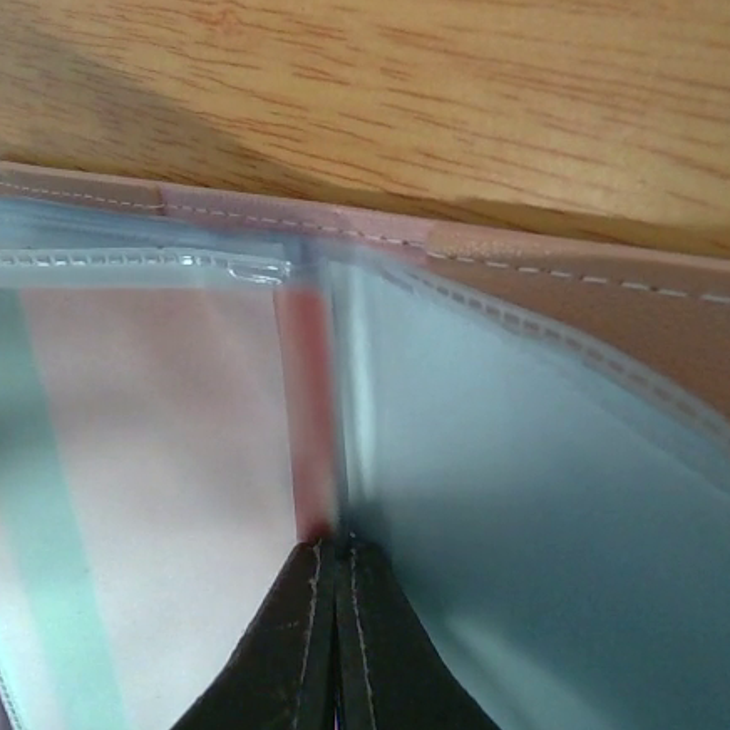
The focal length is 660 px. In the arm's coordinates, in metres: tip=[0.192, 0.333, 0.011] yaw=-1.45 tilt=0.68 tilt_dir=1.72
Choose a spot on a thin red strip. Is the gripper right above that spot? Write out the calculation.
Thin red strip: at (313, 397)
Spot straight below the gripper: (336, 576)
Offset right in the image ≈ -0.006 m
Offset up in the image ≈ 0.027 m
Image right, in the arm's axes = (cos(yaw), sin(yaw)) = (cos(-1.45), sin(-1.45)) = (0.121, -0.993)
Image up, in the arm's axes = (-sin(yaw), cos(yaw)) = (0.993, 0.121)
Move = offset right · image right + offset up · image up = -0.006 · (0.121, -0.993) + 0.027 · (0.993, 0.121) = (0.026, 0.009) m
New position = tip + move = (0.192, 0.333) + (0.026, 0.009) = (0.218, 0.342) m
Length of the move = √(0.026² + 0.009²) = 0.028 m
Lined up (within 0.02 m)? 0.028 ≥ 0.02, so no
